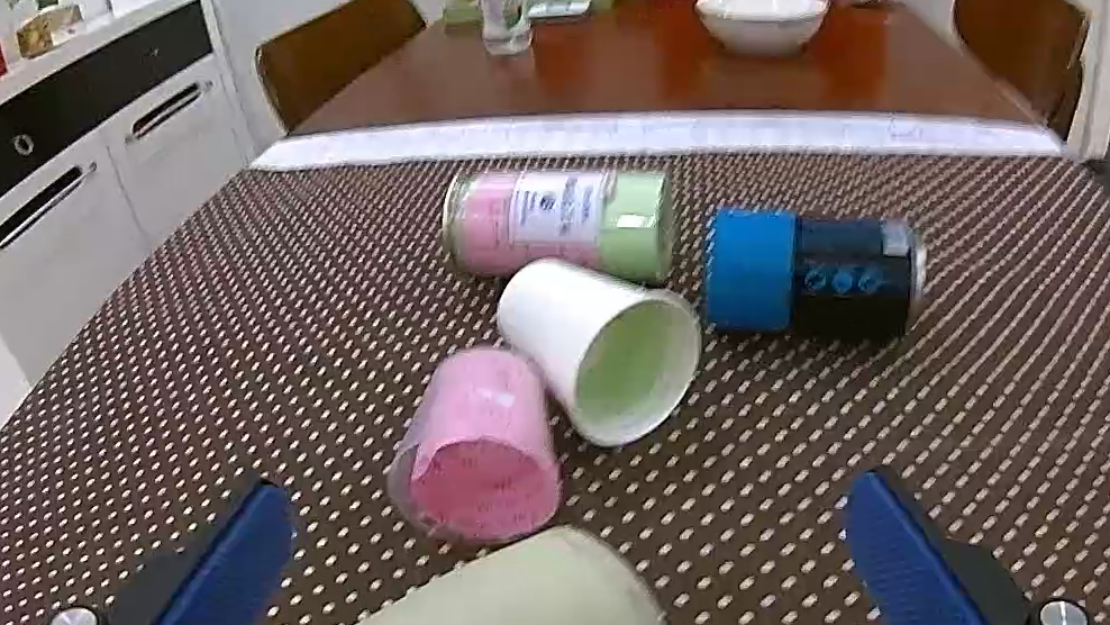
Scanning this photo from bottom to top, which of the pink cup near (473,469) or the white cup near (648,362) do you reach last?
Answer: the white cup
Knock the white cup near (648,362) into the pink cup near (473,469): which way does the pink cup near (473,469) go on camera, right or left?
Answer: left
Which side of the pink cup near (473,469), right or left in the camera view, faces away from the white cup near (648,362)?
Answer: left
